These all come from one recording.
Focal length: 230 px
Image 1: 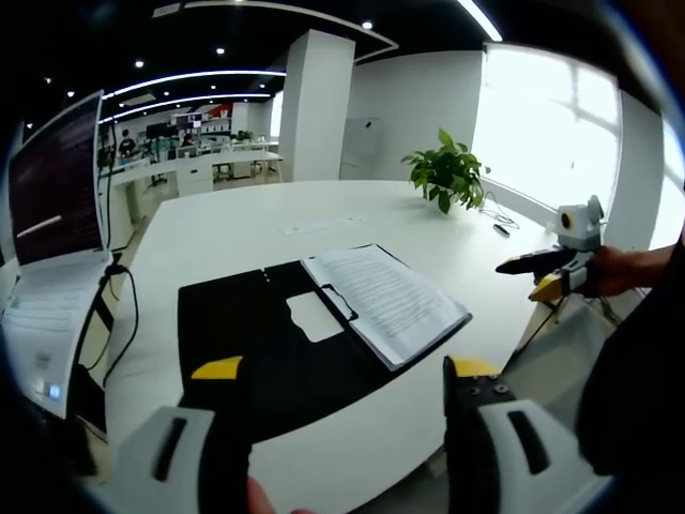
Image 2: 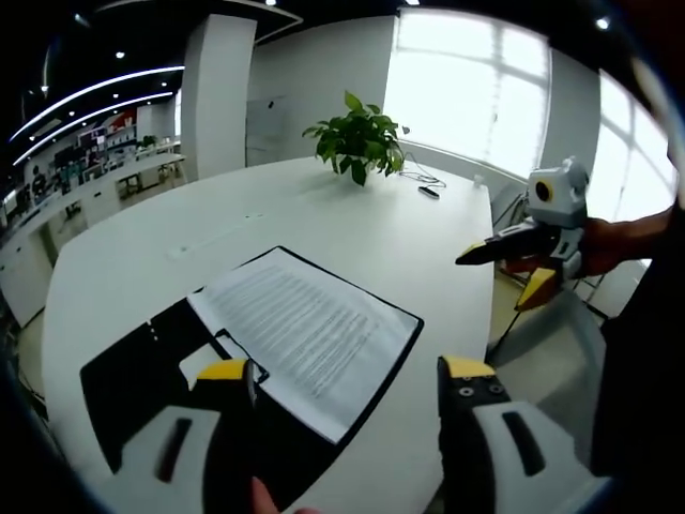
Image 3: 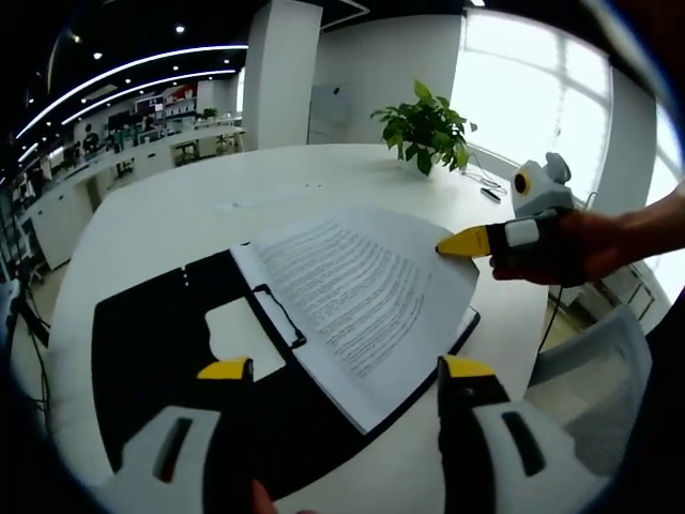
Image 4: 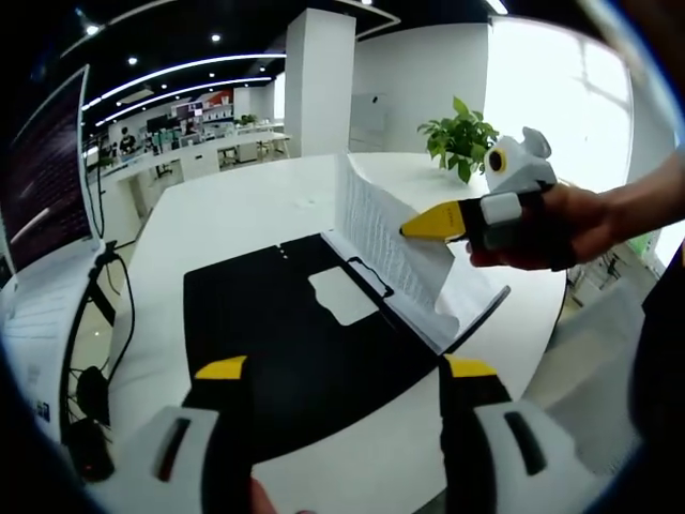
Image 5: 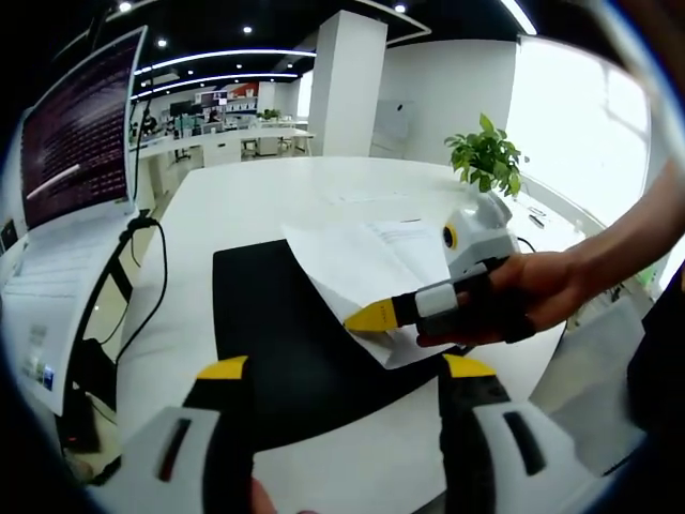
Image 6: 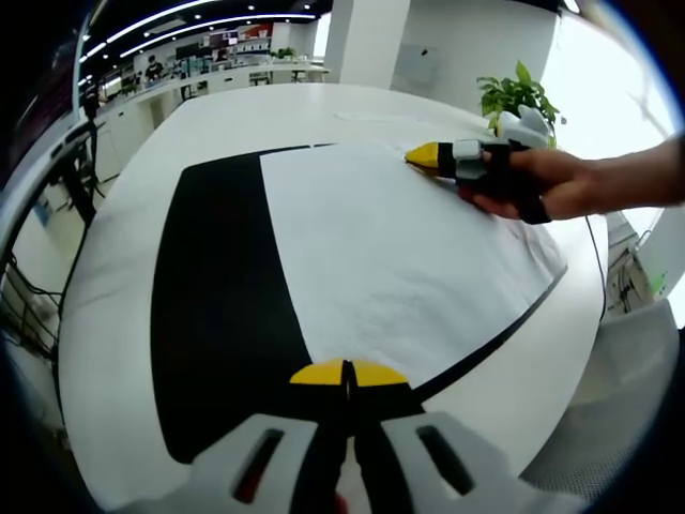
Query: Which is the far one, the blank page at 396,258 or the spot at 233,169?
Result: The spot at 233,169.
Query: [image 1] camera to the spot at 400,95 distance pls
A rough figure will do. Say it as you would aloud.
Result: Two hundred fifty-eight centimetres.
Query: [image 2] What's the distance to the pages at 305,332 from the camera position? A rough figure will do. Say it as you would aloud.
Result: Twenty-eight centimetres.
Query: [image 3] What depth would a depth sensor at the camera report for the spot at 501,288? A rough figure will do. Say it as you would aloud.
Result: Thirty-three centimetres.
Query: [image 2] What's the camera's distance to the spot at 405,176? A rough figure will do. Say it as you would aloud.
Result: One hundred twenty-one centimetres.
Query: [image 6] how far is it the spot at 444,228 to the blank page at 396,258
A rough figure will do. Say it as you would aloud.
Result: Seven centimetres.
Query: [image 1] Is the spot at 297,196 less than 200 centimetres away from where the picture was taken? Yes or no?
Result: Yes.
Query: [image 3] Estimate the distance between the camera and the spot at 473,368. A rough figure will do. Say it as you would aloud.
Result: Eight centimetres.
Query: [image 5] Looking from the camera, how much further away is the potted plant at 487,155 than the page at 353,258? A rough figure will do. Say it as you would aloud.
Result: Thirty-eight centimetres.
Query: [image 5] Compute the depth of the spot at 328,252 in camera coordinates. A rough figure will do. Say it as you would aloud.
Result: Thirty-eight centimetres.
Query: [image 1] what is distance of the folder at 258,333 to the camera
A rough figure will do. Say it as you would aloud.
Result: Thirty-one centimetres.
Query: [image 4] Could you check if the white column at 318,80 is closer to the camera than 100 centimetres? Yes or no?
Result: No.
